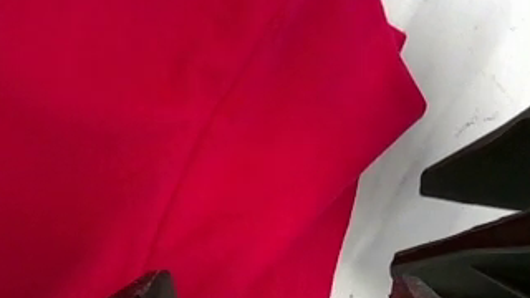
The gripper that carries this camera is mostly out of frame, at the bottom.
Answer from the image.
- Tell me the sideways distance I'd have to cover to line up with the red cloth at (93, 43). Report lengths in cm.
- 5.0 cm left
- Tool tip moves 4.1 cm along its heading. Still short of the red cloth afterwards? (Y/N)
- Y
